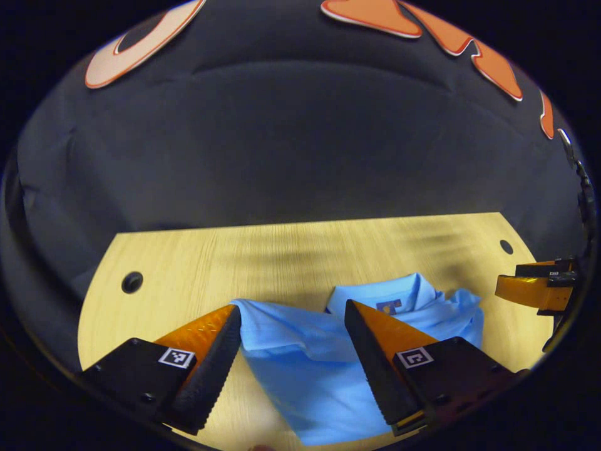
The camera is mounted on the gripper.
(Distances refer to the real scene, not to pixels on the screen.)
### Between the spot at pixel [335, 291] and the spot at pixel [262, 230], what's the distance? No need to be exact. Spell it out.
Twenty centimetres

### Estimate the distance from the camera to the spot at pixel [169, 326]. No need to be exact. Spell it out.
Twenty-four centimetres

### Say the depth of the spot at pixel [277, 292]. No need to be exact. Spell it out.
Thirty centimetres

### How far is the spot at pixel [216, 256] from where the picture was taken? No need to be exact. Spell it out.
Thirty-six centimetres

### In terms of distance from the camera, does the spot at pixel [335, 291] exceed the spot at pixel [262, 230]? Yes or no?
No

